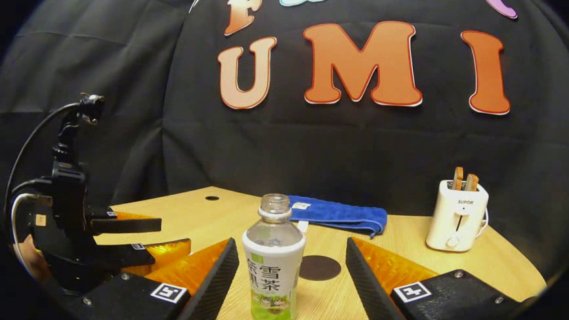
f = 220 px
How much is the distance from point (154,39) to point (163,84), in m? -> It comes to 0.31 metres.
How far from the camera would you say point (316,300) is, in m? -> Roughly 0.25 metres from the viewpoint.
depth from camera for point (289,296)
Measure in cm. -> That's 19 centimetres.
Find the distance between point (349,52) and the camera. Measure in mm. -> Point (349,52) sits about 540 millimetres away.
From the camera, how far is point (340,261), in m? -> Looks like 0.36 metres.
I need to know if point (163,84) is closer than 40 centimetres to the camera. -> No
